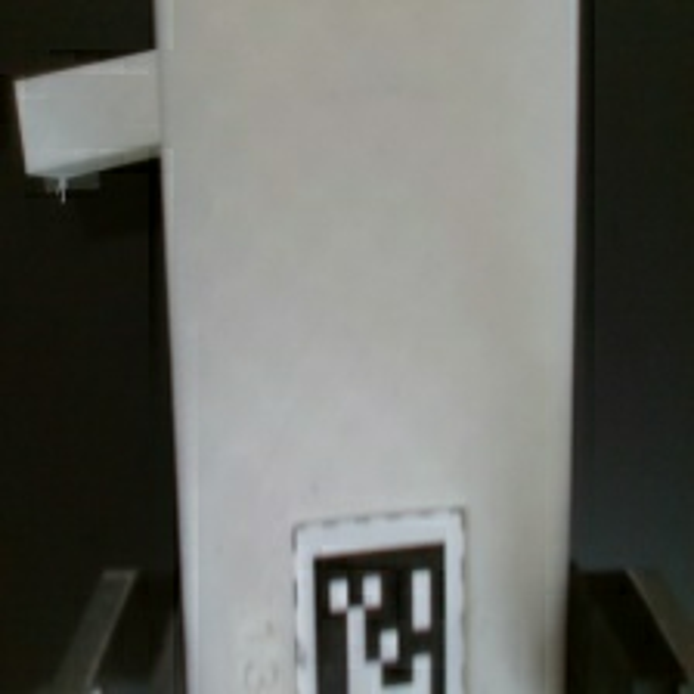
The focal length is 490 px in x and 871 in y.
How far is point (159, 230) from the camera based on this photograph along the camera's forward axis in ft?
0.74

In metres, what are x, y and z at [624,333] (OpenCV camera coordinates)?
(0.133, -0.002, 0.241)

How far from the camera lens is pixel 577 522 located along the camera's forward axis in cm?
24.8

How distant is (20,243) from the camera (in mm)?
220

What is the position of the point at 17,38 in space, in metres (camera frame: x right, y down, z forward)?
(-0.146, -0.074, 0.213)

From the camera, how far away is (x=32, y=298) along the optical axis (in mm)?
223

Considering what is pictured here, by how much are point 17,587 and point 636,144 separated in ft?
1.04

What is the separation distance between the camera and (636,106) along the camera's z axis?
0.759ft

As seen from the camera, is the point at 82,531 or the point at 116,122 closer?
the point at 116,122

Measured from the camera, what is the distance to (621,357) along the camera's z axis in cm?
24.2

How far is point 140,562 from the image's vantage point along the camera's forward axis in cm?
23.6

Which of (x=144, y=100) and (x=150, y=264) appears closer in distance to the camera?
(x=144, y=100)

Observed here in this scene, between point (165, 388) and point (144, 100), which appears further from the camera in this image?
point (165, 388)

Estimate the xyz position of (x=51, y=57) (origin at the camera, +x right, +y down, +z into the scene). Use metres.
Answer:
(-0.132, -0.070, 0.215)

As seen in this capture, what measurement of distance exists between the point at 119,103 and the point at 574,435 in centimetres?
22.2

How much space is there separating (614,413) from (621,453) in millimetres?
12

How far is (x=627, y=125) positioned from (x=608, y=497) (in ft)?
0.34

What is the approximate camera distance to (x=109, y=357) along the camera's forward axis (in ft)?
0.75

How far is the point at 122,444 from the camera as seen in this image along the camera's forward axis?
0.23 m

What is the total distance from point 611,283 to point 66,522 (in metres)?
0.27

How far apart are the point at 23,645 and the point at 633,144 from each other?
1.055ft
